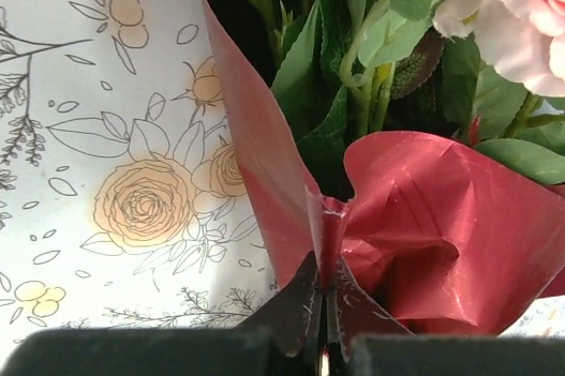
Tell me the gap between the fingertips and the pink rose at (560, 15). About 10.1cm straight-line.
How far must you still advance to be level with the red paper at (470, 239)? 0.9cm forward.
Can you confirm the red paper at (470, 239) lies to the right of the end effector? yes
